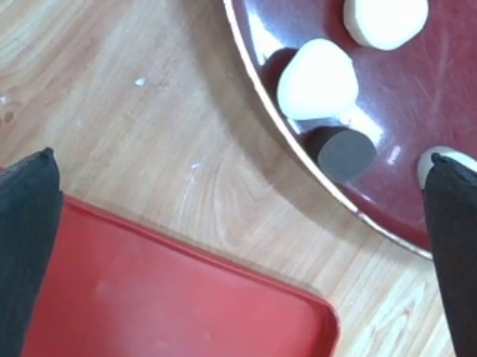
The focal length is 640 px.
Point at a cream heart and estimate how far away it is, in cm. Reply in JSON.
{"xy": [316, 94], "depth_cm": 24.9}
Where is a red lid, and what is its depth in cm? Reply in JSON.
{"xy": [177, 351], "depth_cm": 25.1}
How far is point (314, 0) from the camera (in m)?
0.27
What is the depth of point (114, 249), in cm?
24.5
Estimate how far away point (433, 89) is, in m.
0.29
